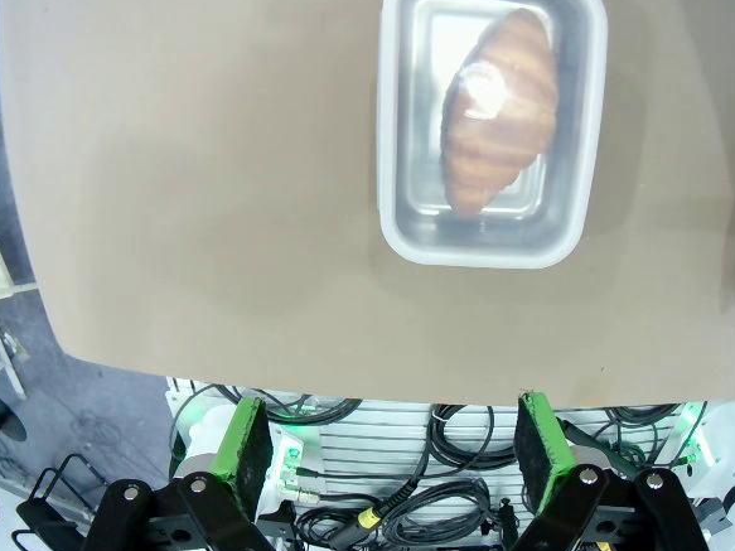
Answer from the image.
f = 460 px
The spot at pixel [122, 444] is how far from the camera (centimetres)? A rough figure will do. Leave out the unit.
192
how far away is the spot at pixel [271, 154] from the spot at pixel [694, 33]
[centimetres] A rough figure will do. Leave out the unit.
34
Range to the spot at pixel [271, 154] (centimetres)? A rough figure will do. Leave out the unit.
33
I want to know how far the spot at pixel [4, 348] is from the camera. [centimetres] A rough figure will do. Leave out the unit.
173
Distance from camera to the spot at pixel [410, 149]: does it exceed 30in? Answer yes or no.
No
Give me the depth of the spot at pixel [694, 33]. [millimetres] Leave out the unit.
250
